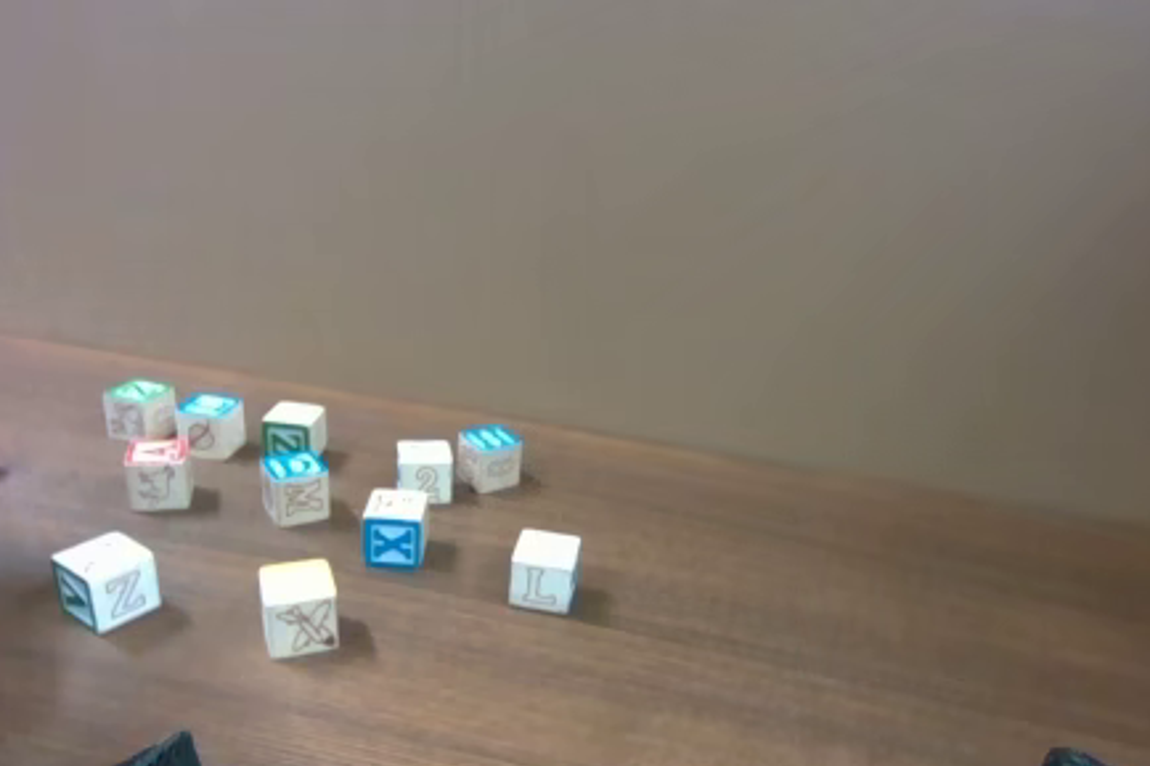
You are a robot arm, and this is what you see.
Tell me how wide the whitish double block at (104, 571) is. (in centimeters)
4.2 centimeters.
